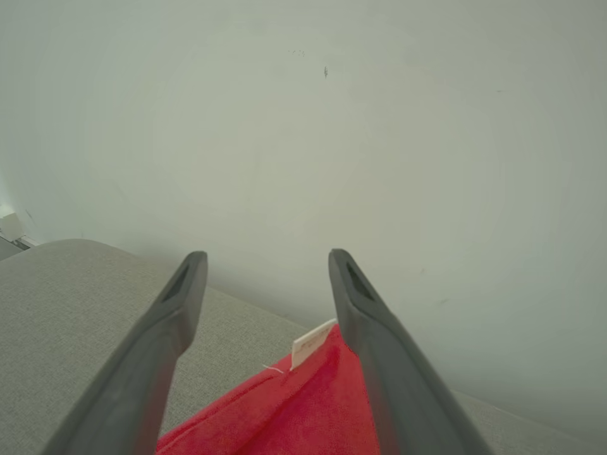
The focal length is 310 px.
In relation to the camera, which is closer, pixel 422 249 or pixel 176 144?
pixel 422 249

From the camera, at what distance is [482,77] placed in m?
0.286

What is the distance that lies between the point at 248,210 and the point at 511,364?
0.397m

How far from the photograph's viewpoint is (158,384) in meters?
0.066

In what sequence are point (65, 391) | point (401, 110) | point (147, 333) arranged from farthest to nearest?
1. point (401, 110)
2. point (65, 391)
3. point (147, 333)

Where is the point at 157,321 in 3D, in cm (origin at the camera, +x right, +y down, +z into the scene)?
(-3.8, 2.4, 7.6)

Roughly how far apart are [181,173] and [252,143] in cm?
15.4

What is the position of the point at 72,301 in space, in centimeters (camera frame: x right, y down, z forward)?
(-26.9, 8.6, 33.2)

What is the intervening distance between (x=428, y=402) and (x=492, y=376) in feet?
1.417

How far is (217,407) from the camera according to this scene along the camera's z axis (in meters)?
0.222

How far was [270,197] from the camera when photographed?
17.11 inches

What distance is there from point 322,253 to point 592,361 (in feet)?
1.061

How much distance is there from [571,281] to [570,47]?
0.212 metres

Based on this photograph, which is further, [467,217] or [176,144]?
[176,144]

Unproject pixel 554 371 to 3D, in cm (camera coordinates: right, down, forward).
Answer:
(29.2, 16.7, 35.9)

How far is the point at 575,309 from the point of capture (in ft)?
1.063

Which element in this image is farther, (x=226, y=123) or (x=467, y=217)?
(x=226, y=123)

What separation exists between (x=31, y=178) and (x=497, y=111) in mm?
968

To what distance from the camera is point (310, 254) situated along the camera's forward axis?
44.4 centimetres

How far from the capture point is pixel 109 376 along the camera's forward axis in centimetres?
6.0

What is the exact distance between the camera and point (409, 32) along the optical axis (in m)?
0.296

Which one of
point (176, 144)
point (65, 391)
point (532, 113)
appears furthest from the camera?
point (176, 144)

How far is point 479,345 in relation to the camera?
1.272 feet
